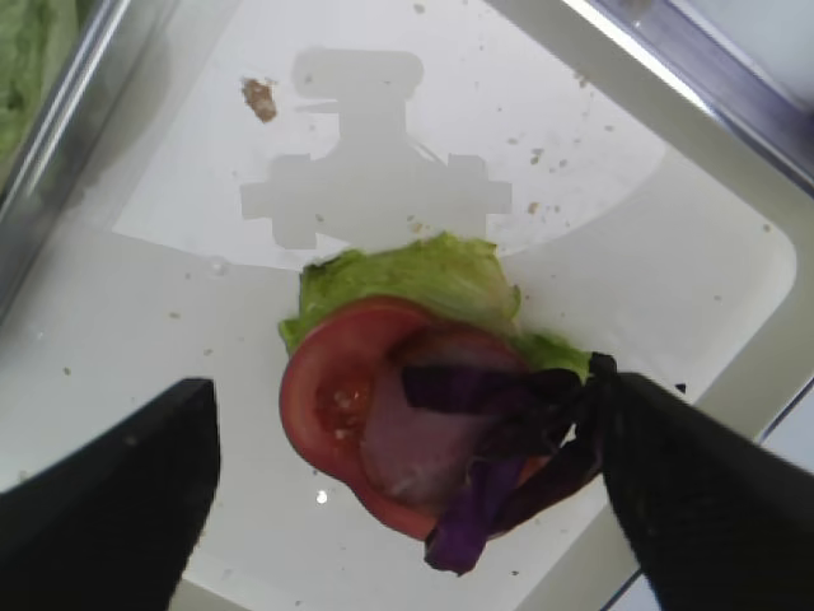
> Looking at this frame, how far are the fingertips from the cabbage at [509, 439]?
About 64 mm.
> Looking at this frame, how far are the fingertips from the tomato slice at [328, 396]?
About 76 mm.
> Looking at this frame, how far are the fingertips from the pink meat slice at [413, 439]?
About 67 mm.
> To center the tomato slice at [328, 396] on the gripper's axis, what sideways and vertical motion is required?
Left 25 mm / down 35 mm.
